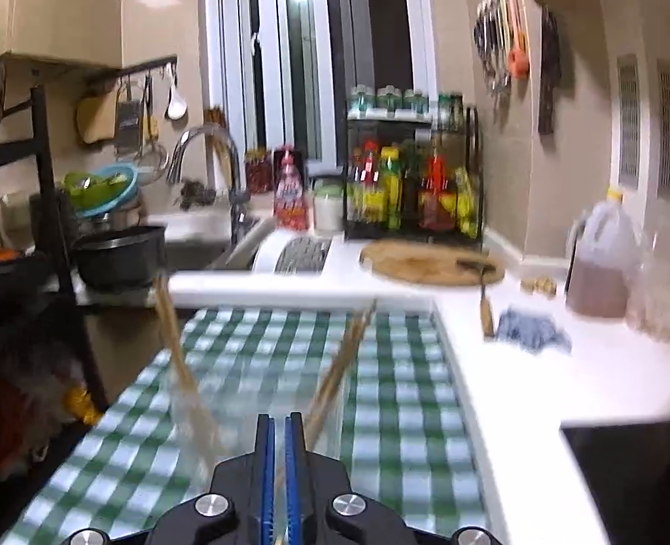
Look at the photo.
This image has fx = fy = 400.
How far does the spot at <346, 192> lie from the point of view of this shot? Round it.
=> ~119 centimeters
Between the spot at <44, 32> and the spot at <262, 73>, how much farther out is the latter? Round it.
=> ~53 centimeters
Between the spot at <137, 460> and the spot at <86, 46>, what's closest to the camera?
=> The spot at <137, 460>
